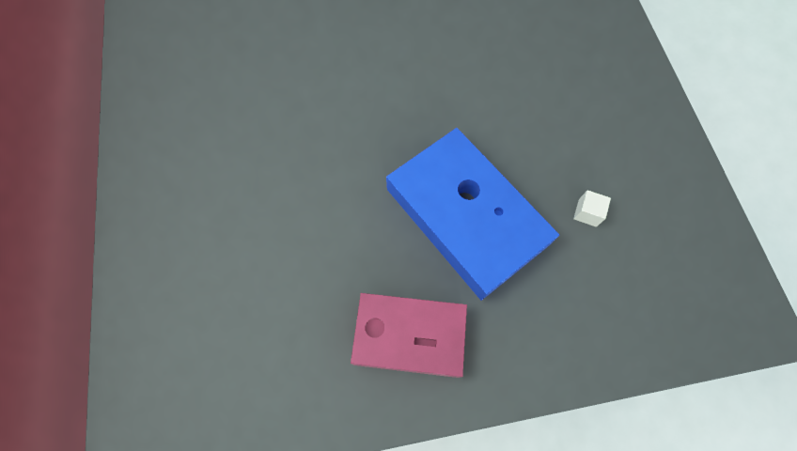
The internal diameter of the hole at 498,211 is 1.1 cm.
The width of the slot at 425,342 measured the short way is 0.8 cm.
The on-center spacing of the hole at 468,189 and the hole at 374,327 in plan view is 19.4 cm.
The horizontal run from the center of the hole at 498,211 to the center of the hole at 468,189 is 4.4 cm.
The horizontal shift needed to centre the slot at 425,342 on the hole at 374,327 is 5.6 cm.
